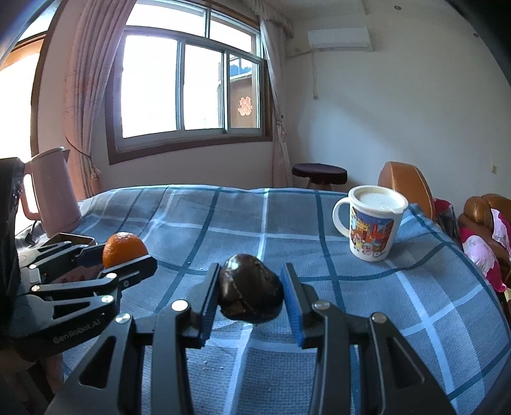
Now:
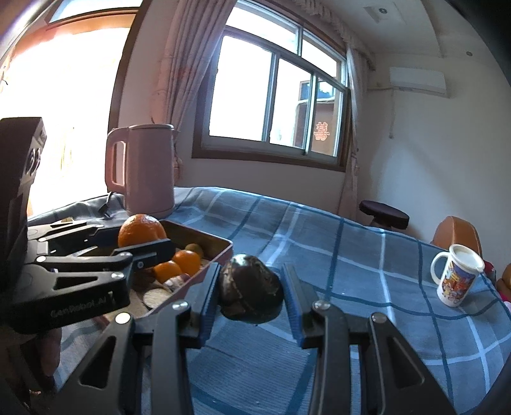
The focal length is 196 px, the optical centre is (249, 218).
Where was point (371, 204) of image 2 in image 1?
[304, 166]
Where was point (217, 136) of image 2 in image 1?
[131, 137]
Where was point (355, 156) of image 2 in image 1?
[280, 123]
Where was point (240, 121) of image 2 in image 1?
[152, 115]
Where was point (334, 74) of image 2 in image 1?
[249, 48]
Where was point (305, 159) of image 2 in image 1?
[226, 137]
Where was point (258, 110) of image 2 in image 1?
[168, 101]
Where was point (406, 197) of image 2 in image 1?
[341, 152]
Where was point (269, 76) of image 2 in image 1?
[176, 65]
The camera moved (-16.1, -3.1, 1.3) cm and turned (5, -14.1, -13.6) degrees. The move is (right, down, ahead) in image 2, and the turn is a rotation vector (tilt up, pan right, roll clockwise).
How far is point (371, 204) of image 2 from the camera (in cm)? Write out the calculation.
In image 1: (304, 166)
Lens distortion: too large to triangulate
Estimated depth ≈ 186.2 cm
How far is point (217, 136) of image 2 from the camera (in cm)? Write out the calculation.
In image 1: (131, 137)
Lens distortion: too large to triangulate
Estimated depth ≈ 126.8 cm
